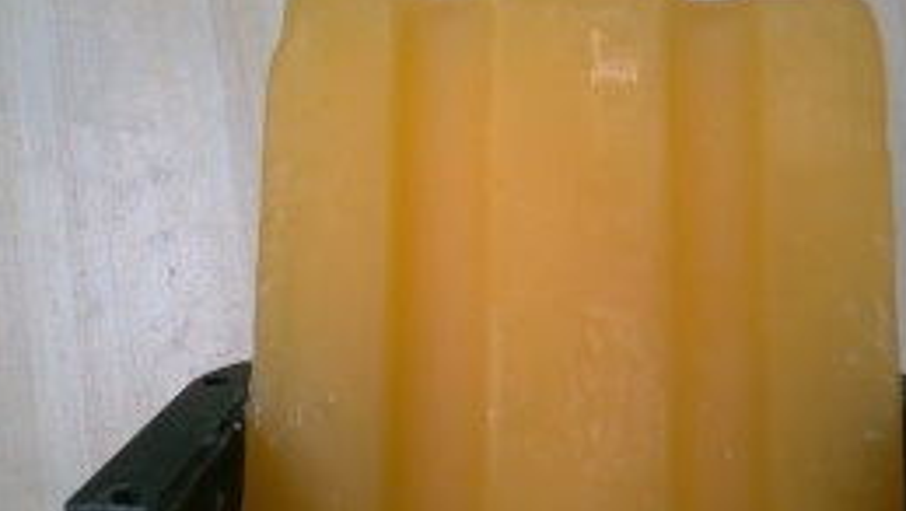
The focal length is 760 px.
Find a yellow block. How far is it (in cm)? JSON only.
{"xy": [564, 278], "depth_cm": 7.7}
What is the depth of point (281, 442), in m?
0.08
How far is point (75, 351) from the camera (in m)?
0.17
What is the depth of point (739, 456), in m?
0.08
